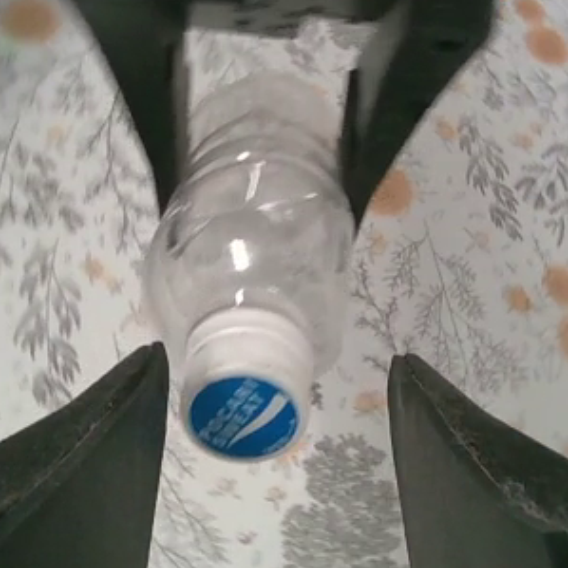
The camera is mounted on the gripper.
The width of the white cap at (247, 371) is 3 centimeters.
